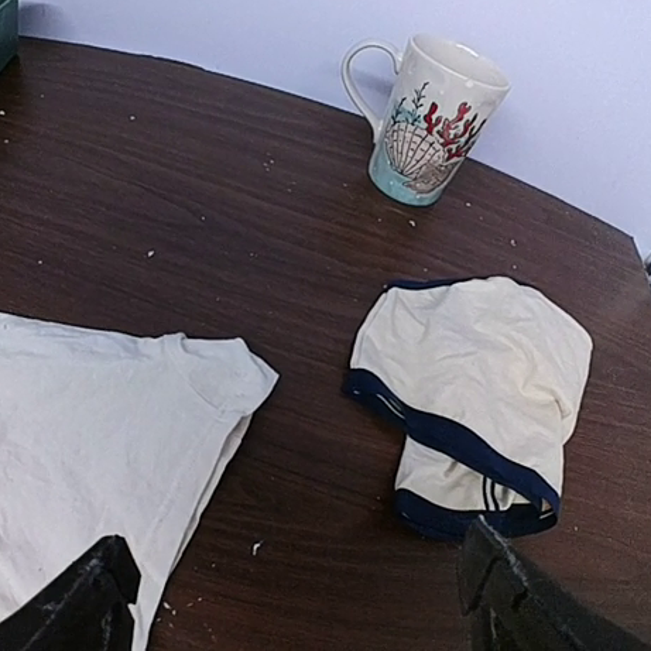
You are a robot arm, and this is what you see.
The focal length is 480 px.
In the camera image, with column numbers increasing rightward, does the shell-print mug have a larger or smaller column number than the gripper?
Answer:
Larger.
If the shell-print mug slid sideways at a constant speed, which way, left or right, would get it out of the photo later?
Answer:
Left.
